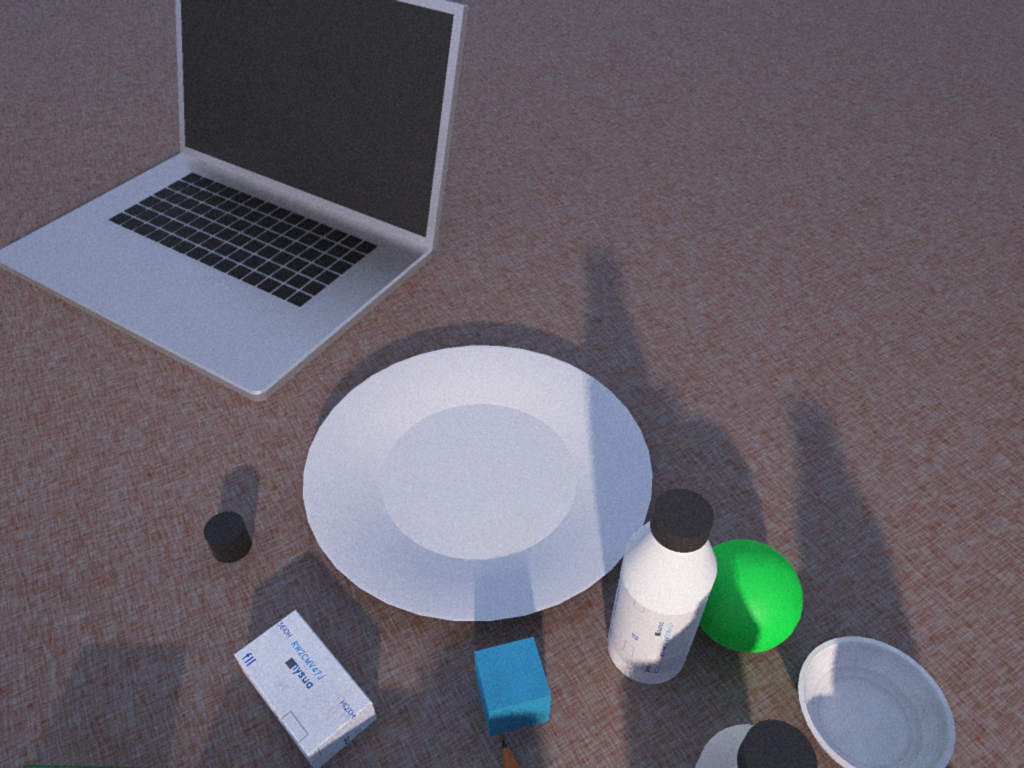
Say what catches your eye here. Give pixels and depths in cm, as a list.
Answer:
- laptop [271, 186]: 84.1 cm
- bottle [663, 588]: 39.6 cm

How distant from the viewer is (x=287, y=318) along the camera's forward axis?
27.05 inches

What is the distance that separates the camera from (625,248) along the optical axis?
2.576ft

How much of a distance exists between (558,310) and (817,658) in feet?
1.224

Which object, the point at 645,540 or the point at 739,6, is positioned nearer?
the point at 645,540

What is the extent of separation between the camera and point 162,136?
3.102 ft

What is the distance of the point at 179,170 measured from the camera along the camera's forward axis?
86.6 centimetres

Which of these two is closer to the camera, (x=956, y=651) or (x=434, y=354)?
(x=956, y=651)

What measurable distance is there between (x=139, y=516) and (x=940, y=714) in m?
0.528

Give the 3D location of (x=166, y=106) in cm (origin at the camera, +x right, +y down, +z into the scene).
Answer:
(-44.8, -36.0, 100.2)

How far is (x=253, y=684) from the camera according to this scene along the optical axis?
0.459 m

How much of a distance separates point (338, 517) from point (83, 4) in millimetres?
1164

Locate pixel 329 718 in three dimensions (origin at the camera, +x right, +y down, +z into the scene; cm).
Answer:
(-10.1, 18.5, 42.8)

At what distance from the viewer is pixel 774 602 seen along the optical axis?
441 millimetres

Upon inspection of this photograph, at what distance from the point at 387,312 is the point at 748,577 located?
407mm

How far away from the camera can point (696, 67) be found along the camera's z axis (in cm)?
109.6

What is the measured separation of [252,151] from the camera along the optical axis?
0.837 meters
